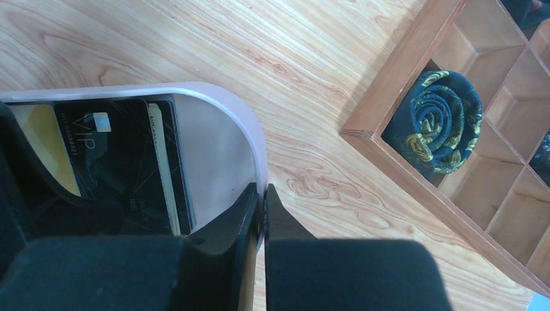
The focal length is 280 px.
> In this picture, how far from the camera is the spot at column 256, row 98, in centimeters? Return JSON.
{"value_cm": 23.6}
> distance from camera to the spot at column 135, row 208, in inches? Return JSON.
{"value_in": 6.7}
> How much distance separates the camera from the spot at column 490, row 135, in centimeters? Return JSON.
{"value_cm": 27.3}
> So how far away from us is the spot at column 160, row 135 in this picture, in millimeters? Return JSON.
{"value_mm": 156}
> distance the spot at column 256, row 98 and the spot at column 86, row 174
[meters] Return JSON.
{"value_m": 0.134}
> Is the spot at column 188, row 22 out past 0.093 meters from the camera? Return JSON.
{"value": true}
